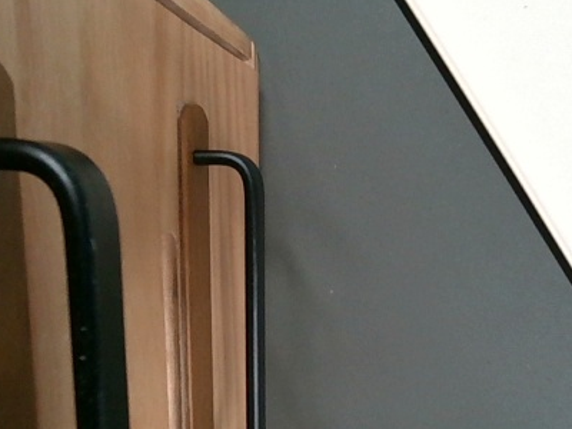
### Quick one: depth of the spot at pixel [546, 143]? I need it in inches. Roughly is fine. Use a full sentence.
The range from the camera to the spot at pixel [546, 143] is 14 in.

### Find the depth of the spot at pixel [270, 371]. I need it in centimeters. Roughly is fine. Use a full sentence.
The distance from the camera to the spot at pixel [270, 371] is 41 cm.

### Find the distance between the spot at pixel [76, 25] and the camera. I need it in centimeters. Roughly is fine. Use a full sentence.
The camera sees the spot at pixel [76, 25] at a depth of 18 cm.

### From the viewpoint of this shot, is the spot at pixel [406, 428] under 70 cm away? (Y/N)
Y

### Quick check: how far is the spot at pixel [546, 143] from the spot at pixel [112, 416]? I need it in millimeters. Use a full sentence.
The Euclidean distance from the spot at pixel [546, 143] to the spot at pixel [112, 416] measures 326 mm.

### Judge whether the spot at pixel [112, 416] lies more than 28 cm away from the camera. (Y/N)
N

